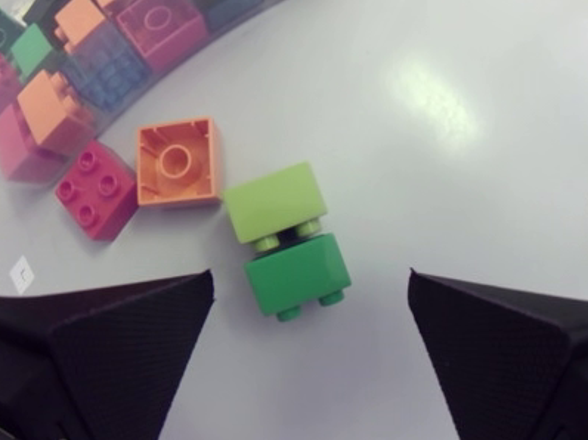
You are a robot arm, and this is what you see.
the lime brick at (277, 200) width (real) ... 0.7 inches
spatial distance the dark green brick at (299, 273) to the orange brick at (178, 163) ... 2.6 inches
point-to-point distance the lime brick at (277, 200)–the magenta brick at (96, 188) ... 3.1 inches
